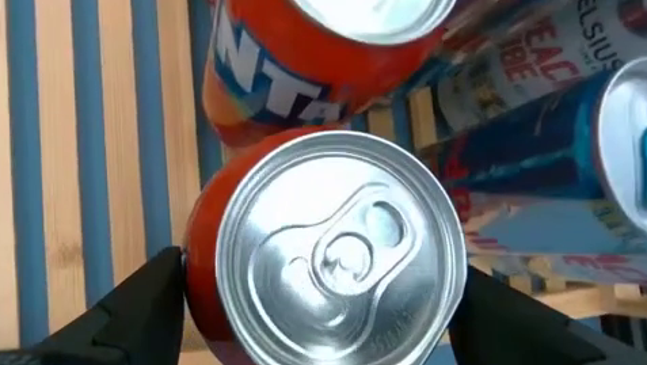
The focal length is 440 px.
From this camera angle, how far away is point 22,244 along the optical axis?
172mm

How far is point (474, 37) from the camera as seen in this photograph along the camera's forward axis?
17.1 centimetres

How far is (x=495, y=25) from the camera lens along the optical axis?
0.537 ft

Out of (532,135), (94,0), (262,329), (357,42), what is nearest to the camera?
(262,329)

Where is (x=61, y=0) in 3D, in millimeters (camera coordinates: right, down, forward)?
(-119, -83, 194)

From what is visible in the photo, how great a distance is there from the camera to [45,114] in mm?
182

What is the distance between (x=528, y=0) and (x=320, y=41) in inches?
3.26

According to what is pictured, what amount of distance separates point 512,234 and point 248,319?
4.21 inches

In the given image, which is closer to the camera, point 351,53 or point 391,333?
point 391,333

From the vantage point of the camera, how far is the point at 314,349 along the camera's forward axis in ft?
0.27

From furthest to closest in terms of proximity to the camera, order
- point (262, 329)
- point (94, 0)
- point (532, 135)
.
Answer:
point (94, 0), point (532, 135), point (262, 329)

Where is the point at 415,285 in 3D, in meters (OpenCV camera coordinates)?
(0.018, 0.021, 0.089)

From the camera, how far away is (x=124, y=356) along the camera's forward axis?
5.8cm

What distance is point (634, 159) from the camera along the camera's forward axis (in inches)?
4.76

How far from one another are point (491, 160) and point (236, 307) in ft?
0.34

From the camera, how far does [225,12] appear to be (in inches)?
4.85

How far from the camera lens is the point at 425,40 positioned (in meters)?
0.12

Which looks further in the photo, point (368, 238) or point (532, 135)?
point (532, 135)

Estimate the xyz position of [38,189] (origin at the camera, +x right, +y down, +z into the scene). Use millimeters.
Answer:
(-122, 3, 178)

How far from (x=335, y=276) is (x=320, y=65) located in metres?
0.06

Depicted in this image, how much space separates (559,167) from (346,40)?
6.9cm

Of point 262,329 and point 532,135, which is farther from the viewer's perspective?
point 532,135

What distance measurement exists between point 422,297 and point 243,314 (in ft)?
0.12
